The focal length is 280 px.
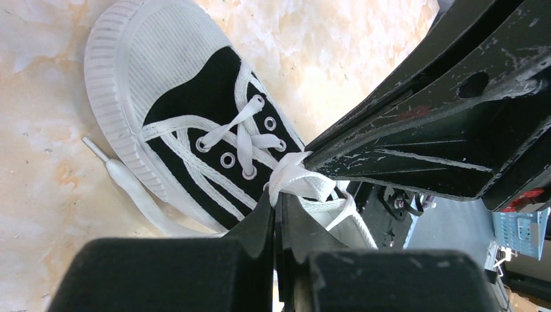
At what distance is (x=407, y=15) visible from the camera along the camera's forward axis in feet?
1.299

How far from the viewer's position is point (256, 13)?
23.0 centimetres

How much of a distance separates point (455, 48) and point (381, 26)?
0.294 meters

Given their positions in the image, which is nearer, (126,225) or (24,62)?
(24,62)

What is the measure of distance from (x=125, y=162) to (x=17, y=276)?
0.075m

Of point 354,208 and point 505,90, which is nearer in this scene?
point 505,90

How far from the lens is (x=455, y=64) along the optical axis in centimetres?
10.0

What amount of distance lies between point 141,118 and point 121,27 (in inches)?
1.73

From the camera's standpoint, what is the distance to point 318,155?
13.2cm

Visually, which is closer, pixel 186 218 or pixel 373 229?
pixel 186 218

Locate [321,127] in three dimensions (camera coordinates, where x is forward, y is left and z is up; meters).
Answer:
(0.286, -0.042, 0.029)

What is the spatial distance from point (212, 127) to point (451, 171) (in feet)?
0.406

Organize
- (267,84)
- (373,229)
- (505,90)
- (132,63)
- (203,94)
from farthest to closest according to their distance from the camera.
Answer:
(373,229) > (267,84) > (203,94) > (132,63) > (505,90)

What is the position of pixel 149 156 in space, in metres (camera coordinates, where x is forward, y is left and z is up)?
(0.148, 0.070, 0.000)

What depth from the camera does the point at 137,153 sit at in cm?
14.8

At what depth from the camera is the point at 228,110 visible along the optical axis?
163 millimetres

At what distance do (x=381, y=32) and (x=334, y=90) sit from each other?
0.126 m

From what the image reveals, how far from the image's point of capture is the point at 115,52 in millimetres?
133

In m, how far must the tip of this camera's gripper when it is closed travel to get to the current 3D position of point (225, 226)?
0.046

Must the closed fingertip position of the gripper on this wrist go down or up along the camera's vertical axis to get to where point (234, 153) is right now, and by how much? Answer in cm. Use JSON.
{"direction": "up", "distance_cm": 2.1}

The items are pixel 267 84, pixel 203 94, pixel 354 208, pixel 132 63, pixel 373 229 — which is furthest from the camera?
pixel 373 229

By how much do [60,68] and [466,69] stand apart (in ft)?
0.622

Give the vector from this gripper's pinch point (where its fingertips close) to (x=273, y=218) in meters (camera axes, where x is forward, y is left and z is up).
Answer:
(-0.047, 0.003, -0.003)

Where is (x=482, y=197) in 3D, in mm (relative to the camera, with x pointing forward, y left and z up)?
(128, -93, -19)

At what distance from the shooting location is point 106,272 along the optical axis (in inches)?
1.23

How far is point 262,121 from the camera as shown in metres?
0.171

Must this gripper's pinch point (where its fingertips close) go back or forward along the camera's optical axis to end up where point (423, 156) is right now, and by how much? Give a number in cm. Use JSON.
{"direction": "back", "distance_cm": 3.1}
